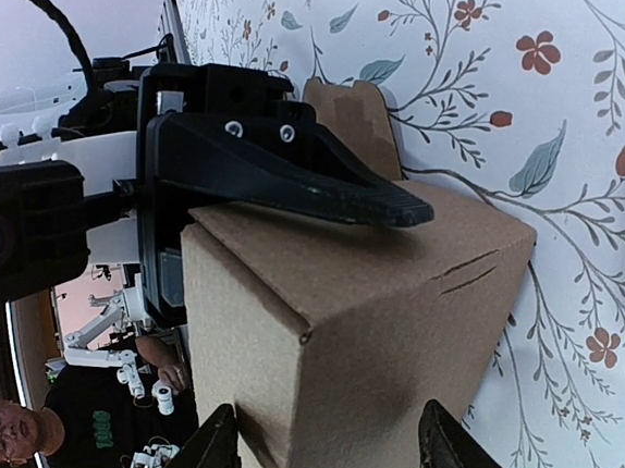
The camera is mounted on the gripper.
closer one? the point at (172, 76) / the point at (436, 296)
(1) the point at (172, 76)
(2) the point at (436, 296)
(2)
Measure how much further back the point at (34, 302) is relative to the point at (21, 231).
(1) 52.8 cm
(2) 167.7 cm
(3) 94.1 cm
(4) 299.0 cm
(4)
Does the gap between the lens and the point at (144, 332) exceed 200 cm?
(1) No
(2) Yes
(1)
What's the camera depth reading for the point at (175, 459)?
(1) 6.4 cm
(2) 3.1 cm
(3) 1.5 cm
(1)
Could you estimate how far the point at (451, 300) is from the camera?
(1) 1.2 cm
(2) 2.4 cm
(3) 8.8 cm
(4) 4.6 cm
(3)
